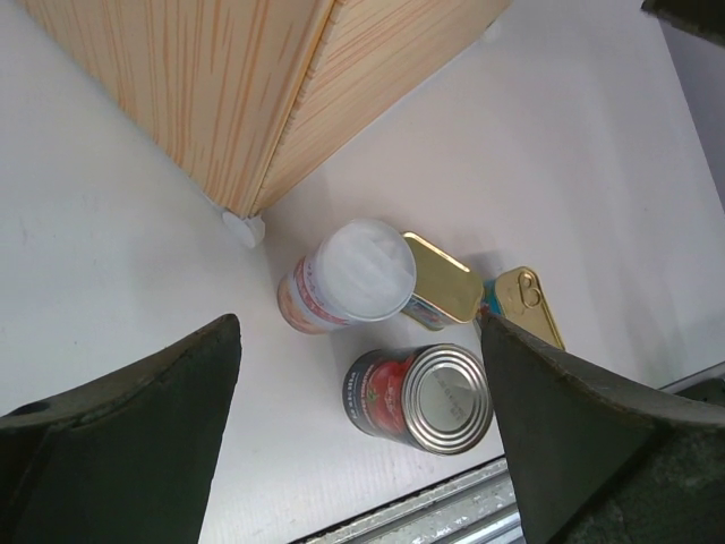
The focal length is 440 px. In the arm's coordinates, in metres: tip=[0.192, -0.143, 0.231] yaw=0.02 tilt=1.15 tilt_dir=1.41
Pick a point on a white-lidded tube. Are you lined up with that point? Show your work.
White-lidded tube: pixel (358, 278)
Spot straight below the gripper: (254, 358)
Offset right in the image: about 0.041 m
Offset up in the image: about 0.042 m
Image right, in the arm's axes = (cos(yaw), sin(yaw)) = (cos(0.02), sin(0.02)) = (1.000, 0.020)
Image up, in the arm's axes = (-sin(yaw), cos(yaw)) = (-0.020, 1.000)
Move = offset right * image right + offset up * image up = 0.041 * (1.000, 0.020) + 0.042 * (-0.020, 1.000) = (0.040, 0.043) m
New position = tip + move = (0.192, -0.143) + (0.040, 0.043) = (0.232, -0.100) m
Length of the move = sqrt(0.040^2 + 0.043^2) = 0.059 m
Lined up (within 0.02 m)? 0.059 >= 0.02, so no
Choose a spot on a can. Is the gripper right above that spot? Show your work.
Can: pixel (419, 397)
Spot straight below the gripper: (254, 358)
Offset right in the image: about 0.090 m
Offset up in the image: about -0.029 m
Image right, in the arm's axes = (cos(yaw), sin(yaw)) = (cos(0.02), sin(0.02)) = (1.000, 0.020)
Image up, in the arm's axes = (-sin(yaw), cos(yaw)) = (-0.020, 1.000)
Move = offset right * image right + offset up * image up = 0.090 * (1.000, 0.020) + (-0.029) * (-0.020, 1.000) = (0.091, -0.027) m
New position = tip + move = (0.192, -0.143) + (0.091, -0.027) = (0.283, -0.170) m
Length of the move = sqrt(0.091^2 + (-0.027)^2) = 0.095 m
Lined up (within 0.02 m)? 0.095 >= 0.02, so no
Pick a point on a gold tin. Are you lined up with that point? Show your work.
Gold tin: pixel (449, 289)
Spot straight below the gripper: (254, 358)
Offset right in the image: about 0.153 m
Offset up in the image: about 0.057 m
Image right, in the arm's axes = (cos(yaw), sin(yaw)) = (cos(0.02), sin(0.02)) = (1.000, 0.020)
Image up, in the arm's axes = (-sin(yaw), cos(yaw)) = (-0.020, 1.000)
Move = offset right * image right + offset up * image up = 0.153 * (1.000, 0.020) + 0.057 * (-0.020, 1.000) = (0.152, 0.060) m
New position = tip + move = (0.192, -0.143) + (0.152, 0.060) = (0.344, -0.083) m
Length of the move = sqrt(0.152^2 + 0.060^2) = 0.163 m
Lined up (within 0.02 m)? 0.163 >= 0.02, so no
